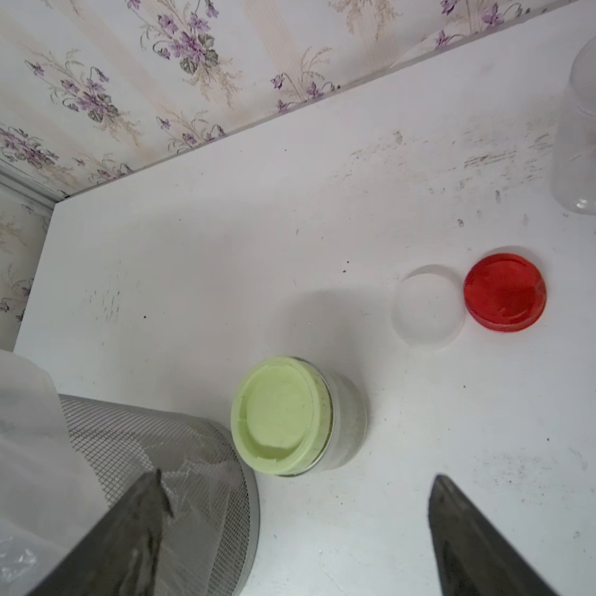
### Tell me the along-axis distance from the gripper's tips to the red lid. In inches, please.
8.5

### How far does the TCP still need to travel forward to reach the level of the green-lidded jar? In inches, please.
5.4

### What lateral offset do the fingertips have to make up to be aligned with the red lid? In inches, please. Count right as positive.
7.1

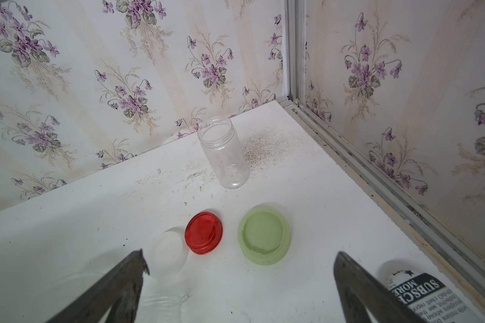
### Tell me the along-axis distance from the gripper's tips to the green lid at (263, 234). In inches, please.
5.7

### How far does the TCP still need to travel forward to reach the level of the red lid at (204, 225)? In inches, please.
6.6

### What lateral offset do the fingertips have to make up to be aligned with the green lid at (263, 234)? In inches, please. Use signs: + is right.
1.6

